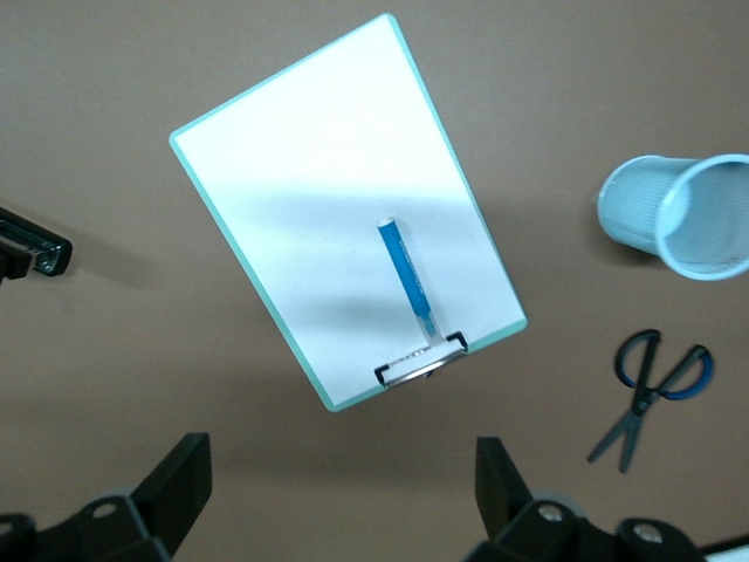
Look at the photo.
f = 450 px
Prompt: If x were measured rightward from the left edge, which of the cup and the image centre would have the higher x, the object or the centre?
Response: the object

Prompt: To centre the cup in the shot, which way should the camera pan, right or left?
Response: right

